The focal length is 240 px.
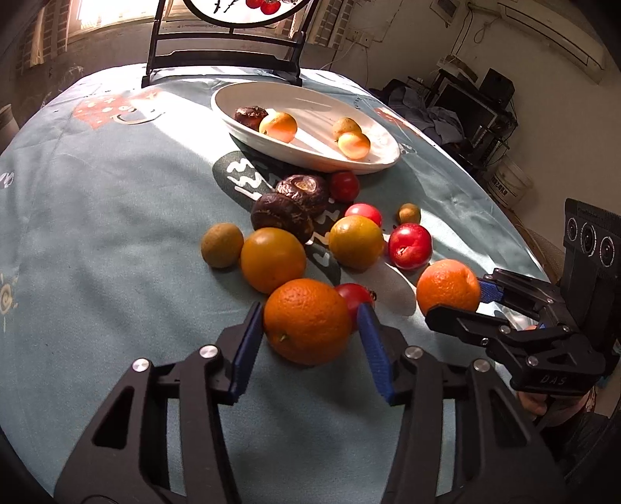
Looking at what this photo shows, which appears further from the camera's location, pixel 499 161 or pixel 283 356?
pixel 499 161

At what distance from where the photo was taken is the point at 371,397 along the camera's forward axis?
117 millimetres

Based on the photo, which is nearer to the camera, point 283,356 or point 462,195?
point 283,356

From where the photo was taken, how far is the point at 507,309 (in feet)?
0.65

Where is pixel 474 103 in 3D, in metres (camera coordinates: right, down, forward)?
(1.034, -0.900, 1.039)

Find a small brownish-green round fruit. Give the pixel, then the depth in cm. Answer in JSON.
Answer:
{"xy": [221, 245], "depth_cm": 13.0}

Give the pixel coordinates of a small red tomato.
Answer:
(356, 299)

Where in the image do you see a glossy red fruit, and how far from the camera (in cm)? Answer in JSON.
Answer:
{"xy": [409, 245], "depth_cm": 17.6}

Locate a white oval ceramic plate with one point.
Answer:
[384, 160]

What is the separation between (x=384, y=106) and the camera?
1.874 feet

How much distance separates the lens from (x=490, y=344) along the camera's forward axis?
95 mm

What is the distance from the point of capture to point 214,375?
6.7cm

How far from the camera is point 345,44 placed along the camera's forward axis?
0.94m

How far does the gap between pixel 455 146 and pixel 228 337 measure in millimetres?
1244

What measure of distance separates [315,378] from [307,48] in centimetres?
130.5

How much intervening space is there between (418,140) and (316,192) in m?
0.40

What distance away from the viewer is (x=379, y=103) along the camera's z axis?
1.790 ft

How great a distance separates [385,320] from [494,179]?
4.786 feet

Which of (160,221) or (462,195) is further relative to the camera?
(462,195)

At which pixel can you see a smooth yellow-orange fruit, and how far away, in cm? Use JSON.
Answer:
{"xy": [272, 259], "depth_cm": 12.5}

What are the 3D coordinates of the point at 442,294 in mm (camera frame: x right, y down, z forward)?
(78, 28, 123)

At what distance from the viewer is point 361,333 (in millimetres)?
108

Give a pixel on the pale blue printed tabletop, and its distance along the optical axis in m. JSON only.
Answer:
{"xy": [116, 218], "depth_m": 0.132}
